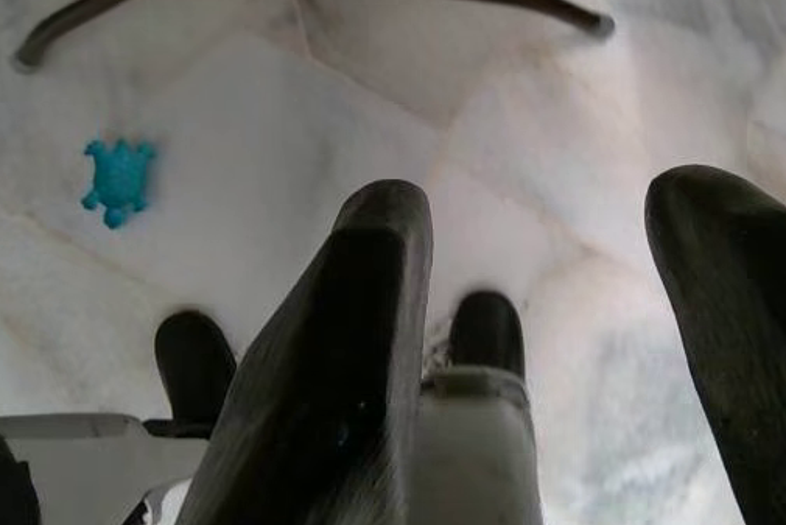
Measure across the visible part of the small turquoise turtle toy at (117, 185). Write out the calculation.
Physical span ≈ 9.3 cm
Endpoints: (115, 228), (120, 139)
Span in pixels = √((120 − 115)² + (228 − 139)²) = 89 px
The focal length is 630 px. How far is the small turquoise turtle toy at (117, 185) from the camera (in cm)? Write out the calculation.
Distance = focal length × physical span / span in pixels = 630 × 9.3 / 89 = 65.8 cm
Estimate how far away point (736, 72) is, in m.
0.691
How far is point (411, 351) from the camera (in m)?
0.073
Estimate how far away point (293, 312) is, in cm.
6.5
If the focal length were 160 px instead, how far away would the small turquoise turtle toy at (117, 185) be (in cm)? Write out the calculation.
Distance = focal length × physical span / span in pixels = 160 × 9.3 / 89 = 16.7 cm
